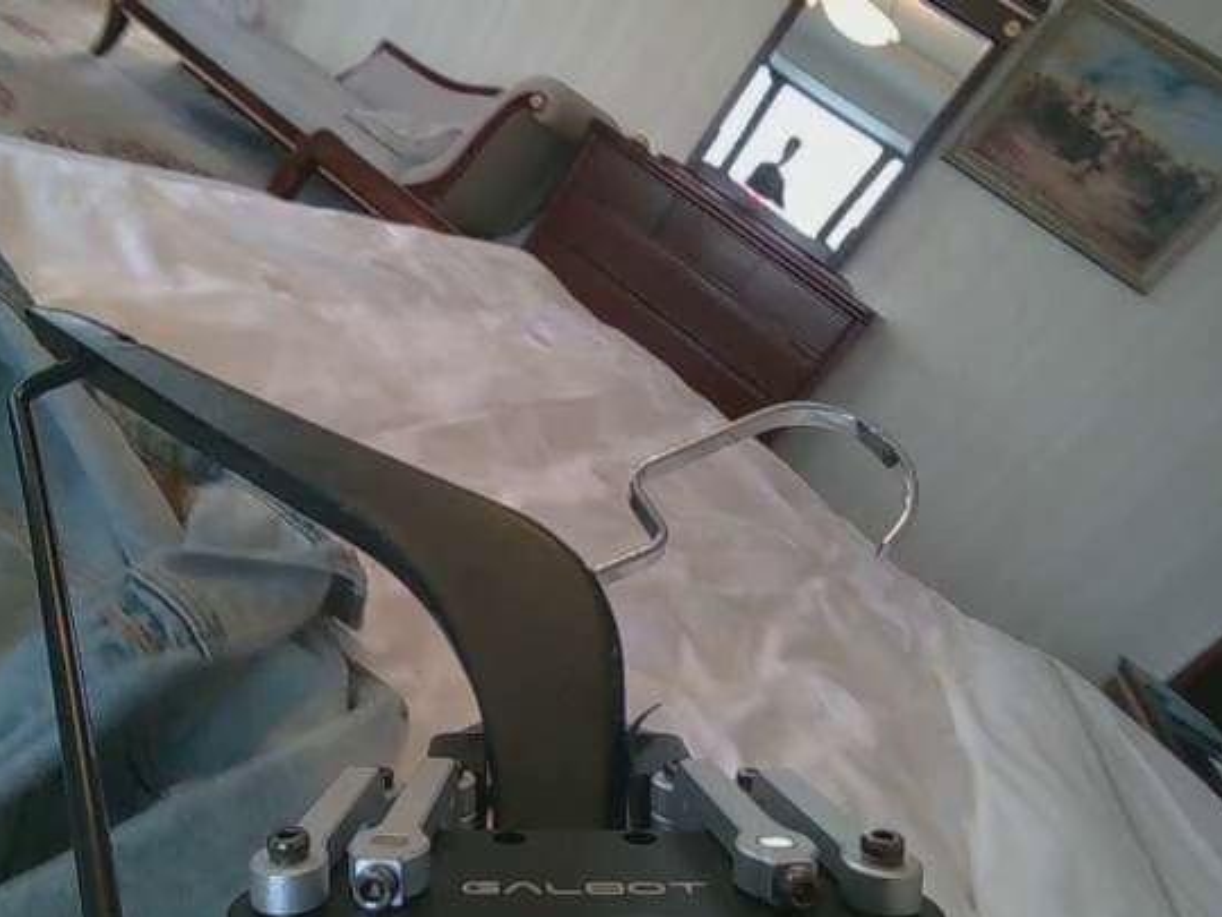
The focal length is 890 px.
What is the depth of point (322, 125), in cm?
313.8
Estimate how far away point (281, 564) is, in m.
0.41
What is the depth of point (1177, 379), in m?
2.88
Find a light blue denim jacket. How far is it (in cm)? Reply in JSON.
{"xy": [211, 655], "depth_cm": 36.2}
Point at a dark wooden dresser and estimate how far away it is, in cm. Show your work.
Position in the image: (673, 266)
Opposite edges: (567, 181), (823, 375)
Apparent size = √((823 − 567)² + (375 − 181)²) = 321 px
Actual size ≈ 111.3 cm
Distance from the camera = focal length × actual size / apparent size = 890 × 111.3 / 321 = 308.6 cm
